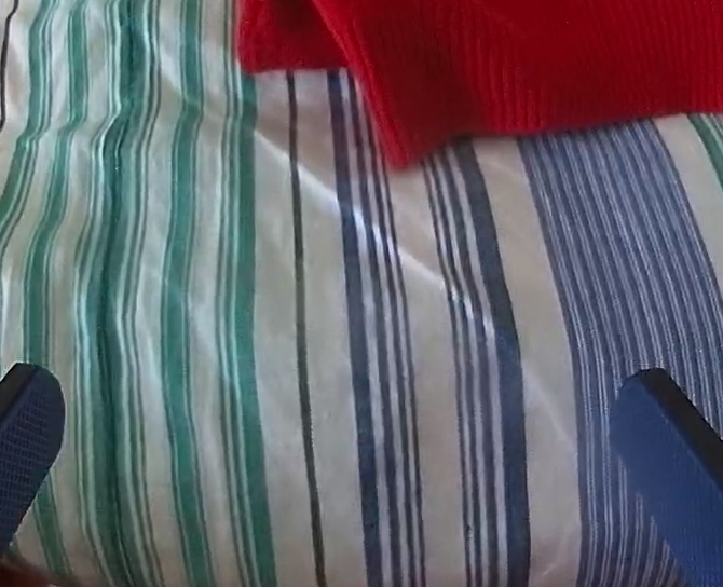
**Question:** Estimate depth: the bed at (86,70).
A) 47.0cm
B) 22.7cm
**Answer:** B

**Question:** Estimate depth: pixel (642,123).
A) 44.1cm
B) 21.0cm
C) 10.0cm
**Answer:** B

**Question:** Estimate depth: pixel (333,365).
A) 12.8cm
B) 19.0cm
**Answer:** B

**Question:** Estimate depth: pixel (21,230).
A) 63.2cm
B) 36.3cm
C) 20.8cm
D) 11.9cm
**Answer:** C

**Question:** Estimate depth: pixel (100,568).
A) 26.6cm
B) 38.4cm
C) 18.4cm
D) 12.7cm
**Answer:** C

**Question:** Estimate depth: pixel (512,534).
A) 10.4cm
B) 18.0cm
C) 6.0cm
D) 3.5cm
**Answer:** B

